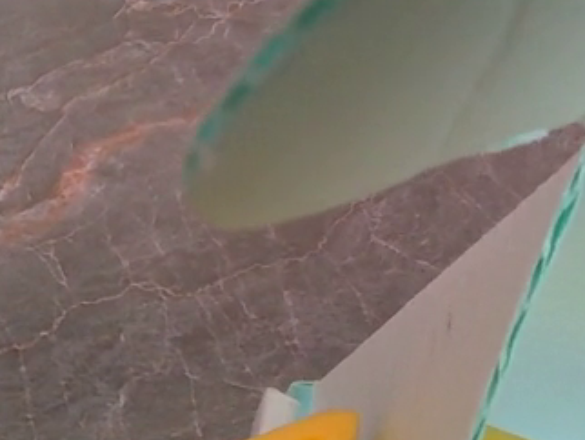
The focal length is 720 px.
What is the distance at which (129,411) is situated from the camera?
180 mm

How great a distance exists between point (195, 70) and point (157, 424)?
0.355 feet

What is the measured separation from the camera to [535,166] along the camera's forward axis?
9.39 inches

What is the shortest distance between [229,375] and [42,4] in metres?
0.130

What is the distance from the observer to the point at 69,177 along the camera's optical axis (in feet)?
0.671

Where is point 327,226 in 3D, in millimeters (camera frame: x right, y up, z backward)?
(11, -2, -213)

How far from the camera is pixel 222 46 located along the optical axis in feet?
0.771

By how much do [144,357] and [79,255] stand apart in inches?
1.28

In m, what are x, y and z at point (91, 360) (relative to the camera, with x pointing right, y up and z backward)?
(-0.049, -0.034, -0.184)

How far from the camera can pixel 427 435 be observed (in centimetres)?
6.9

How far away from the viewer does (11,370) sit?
0.180 meters

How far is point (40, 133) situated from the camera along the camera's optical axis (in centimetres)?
20.9

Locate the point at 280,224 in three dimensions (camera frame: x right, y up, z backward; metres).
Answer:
(-0.003, -0.001, -0.209)

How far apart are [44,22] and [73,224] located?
7.0 centimetres

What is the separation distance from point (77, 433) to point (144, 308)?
34 mm

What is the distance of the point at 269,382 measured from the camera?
0.189m

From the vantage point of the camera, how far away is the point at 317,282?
0.204 meters
